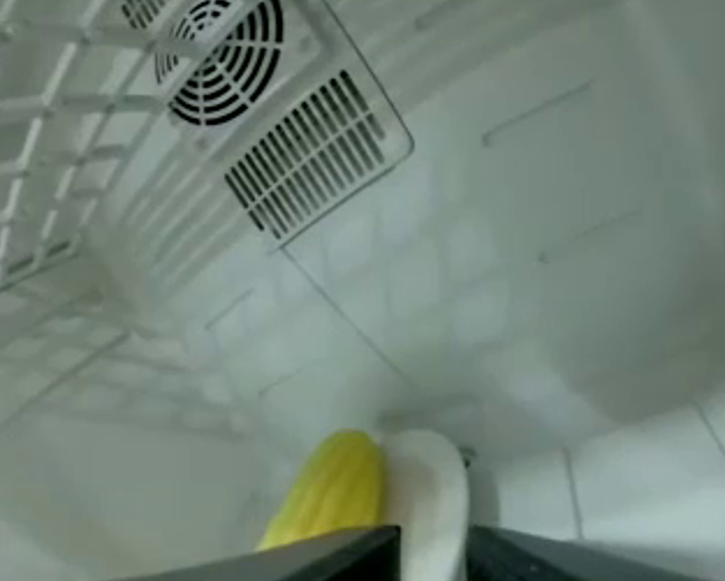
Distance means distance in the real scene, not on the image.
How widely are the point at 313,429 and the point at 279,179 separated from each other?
6.65 inches

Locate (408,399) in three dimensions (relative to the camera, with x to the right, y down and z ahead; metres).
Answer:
(0.028, 0.067, 0.208)

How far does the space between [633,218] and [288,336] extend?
202 mm

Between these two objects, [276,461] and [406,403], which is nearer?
[406,403]

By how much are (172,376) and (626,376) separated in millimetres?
303

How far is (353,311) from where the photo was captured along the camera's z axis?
0.202 metres

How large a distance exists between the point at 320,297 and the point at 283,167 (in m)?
0.073

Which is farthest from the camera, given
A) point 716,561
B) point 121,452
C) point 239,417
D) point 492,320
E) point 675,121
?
point 239,417

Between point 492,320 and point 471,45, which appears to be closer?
point 471,45

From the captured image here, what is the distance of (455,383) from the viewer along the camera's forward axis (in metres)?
0.193

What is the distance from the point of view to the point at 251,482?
0.253 metres

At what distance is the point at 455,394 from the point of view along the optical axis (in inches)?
7.66

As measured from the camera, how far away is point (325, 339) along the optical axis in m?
0.215

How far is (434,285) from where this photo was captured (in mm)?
180

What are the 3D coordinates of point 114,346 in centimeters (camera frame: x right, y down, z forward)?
(-17.8, 3.2, 23.2)

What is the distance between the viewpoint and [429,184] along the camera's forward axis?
6.48 inches

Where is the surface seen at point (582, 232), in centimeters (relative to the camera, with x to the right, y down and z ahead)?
(9.9, -3.1, 14.3)

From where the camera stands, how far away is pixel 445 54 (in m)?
0.143

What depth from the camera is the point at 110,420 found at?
0.204 metres

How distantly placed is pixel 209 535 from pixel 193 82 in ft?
0.905

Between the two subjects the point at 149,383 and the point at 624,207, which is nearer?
the point at 624,207

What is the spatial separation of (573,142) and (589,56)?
38mm

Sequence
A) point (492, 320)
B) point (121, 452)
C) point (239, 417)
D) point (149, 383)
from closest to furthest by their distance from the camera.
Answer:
point (492, 320), point (121, 452), point (149, 383), point (239, 417)
